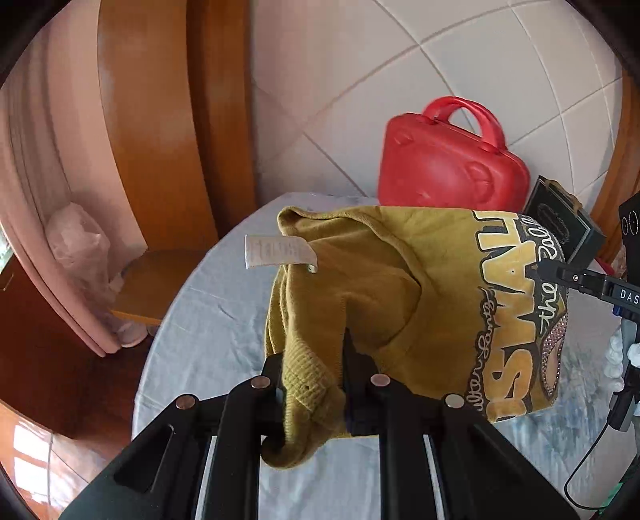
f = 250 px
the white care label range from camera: 11.2 cm
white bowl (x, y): not in this picture
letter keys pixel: letter keys not visible
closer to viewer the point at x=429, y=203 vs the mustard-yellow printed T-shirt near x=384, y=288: the mustard-yellow printed T-shirt near x=384, y=288
